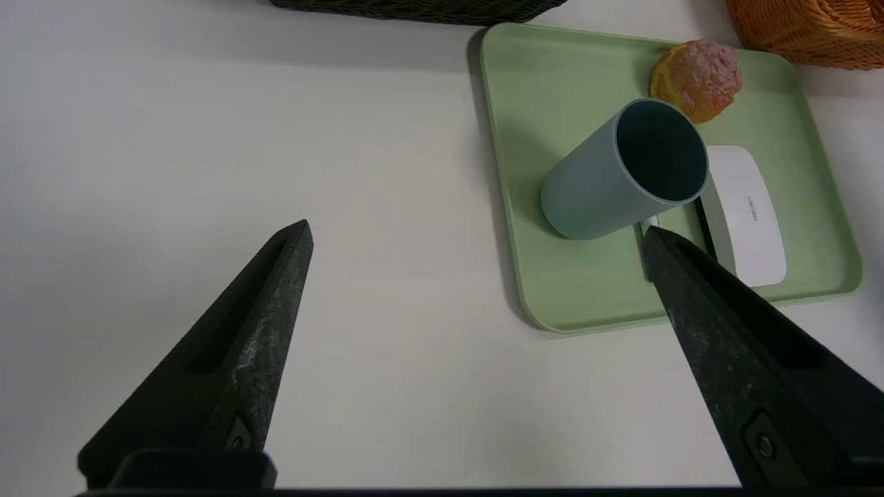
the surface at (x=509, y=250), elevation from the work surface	0.0 cm
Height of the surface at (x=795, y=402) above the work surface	25.0 cm
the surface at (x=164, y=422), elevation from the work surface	22.8 cm
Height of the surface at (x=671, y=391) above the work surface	0.0 cm
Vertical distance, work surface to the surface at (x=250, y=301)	21.0 cm
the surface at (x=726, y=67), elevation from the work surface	6.1 cm
